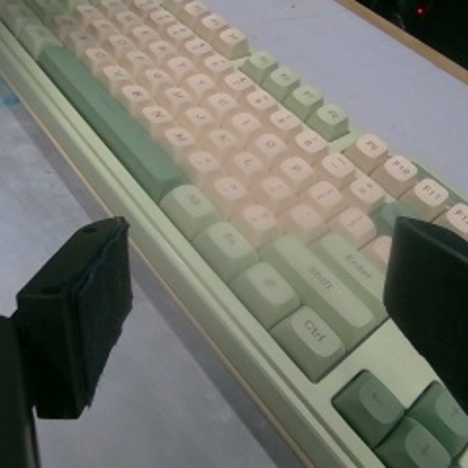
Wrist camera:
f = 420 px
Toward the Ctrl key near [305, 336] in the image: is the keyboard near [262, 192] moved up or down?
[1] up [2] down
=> 2
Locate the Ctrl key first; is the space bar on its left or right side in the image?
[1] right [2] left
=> 2
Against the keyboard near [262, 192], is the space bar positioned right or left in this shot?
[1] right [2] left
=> 2
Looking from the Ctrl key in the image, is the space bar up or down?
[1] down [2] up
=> 2
